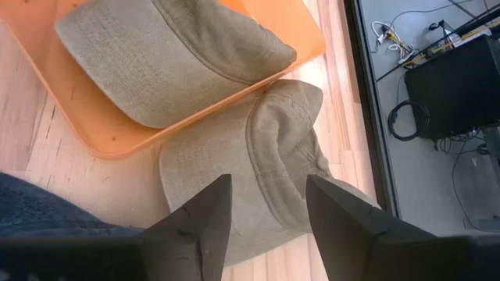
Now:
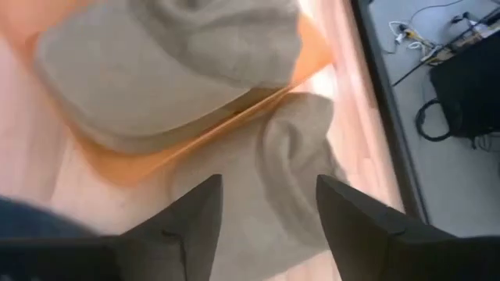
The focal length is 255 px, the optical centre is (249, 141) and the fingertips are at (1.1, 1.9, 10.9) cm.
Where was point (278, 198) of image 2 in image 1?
[266, 181]
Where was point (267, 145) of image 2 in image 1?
[258, 130]
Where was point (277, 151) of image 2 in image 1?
[267, 136]
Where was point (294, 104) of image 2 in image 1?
[286, 90]
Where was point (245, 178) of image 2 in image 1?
[235, 160]
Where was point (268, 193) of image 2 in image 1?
[256, 175]
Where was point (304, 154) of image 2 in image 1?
[292, 141]
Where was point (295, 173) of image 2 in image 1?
[283, 158]
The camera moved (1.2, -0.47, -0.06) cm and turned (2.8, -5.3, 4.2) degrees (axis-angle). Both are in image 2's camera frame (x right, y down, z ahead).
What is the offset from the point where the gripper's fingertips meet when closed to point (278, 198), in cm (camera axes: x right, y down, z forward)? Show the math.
Same point in image 1: (266, 181)
Lens distortion: small, but the shift is too small to rely on once the turn is undone
Depth by eye ≈ 21.1 cm
Right of the camera = (x − centre x) × depth ÷ focal length = (278 − 249) × 21.1 ÷ 255 = 2.4 cm
Down from the camera = (y − centre y) × depth ÷ focal length = (198 − 141) × 21.1 ÷ 255 = 4.7 cm
Offset = (right, down, depth) − fingertips = (2.4, 4.7, 21.1) − (1.1, 1.9, 10.9) = (1.3, 2.8, 10.2) cm
If I closed now, would that point be between the fingertips? no
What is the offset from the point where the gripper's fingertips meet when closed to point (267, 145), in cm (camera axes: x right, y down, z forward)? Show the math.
Same point in image 1: (258, 130)
Lens distortion: small
Corrected for the turn = (258, 130) rotated by (-2.8, 5.3, -4.2) degrees = (281, 141)
Shift in x = 281 − 267 = 14 px
Pixels from centre = 281 − 249 = 32 px
Depth = (focal length × move right − pixels from centre × move ahead) ÷ shift = (255 × 1.2 − 32 × (-0.06)) ÷ 14 = (306 − (-1.92)) ÷ 14 = 307.92 ÷ 14 = 22.0 cm
Right of the camera = (x − centre x) × depth ÷ focal length = (267 − 249) × 22.0 ÷ 255 = 1.6 cm
Down from the camera = (y − centre y) × depth ÷ focal length = (145 − 141) × 22.0 ÷ 255 = 0.3 cm
Offset = (right, down, depth) − fingertips = (1.6, 0.3, 22.0) − (1.1, 1.9, 10.9) = (0.5, -1.6, 11.1) cm
If I closed now, would that point be between the fingertips? no
